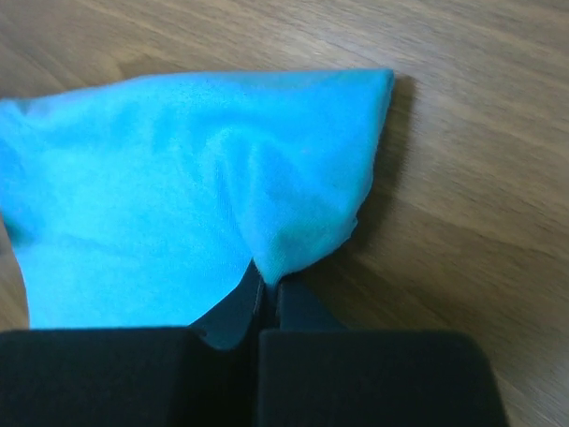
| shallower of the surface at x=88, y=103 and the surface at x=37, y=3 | surface at x=88, y=103 |
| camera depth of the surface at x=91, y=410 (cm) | 3 |
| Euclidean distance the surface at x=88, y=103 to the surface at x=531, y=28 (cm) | 18 |
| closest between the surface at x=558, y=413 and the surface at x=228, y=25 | surface at x=558, y=413 |
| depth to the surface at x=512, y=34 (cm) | 10 |
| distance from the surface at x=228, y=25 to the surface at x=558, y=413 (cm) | 17 |
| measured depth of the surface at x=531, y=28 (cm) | 9 |
